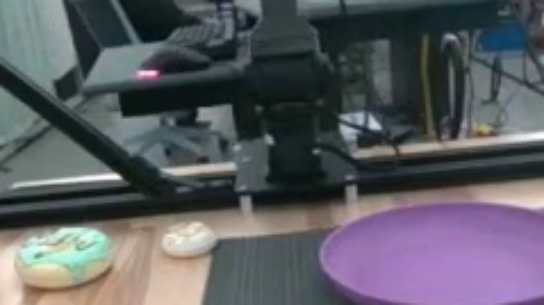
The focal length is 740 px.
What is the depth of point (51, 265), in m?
0.608
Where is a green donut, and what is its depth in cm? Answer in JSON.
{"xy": [64, 260], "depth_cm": 60.8}
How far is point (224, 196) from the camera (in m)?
0.760
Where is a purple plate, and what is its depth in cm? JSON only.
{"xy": [467, 262], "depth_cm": 55.9}
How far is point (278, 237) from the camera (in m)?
0.670
